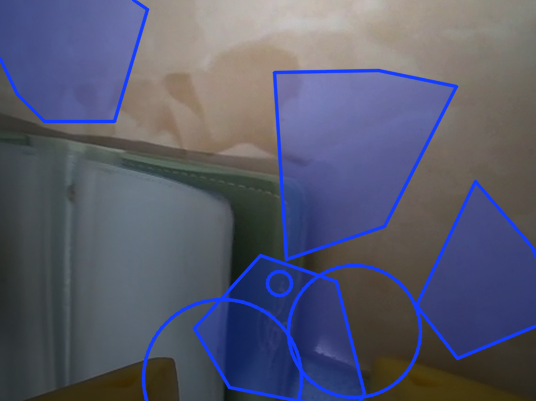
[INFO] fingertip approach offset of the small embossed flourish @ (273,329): 0.6 inches.
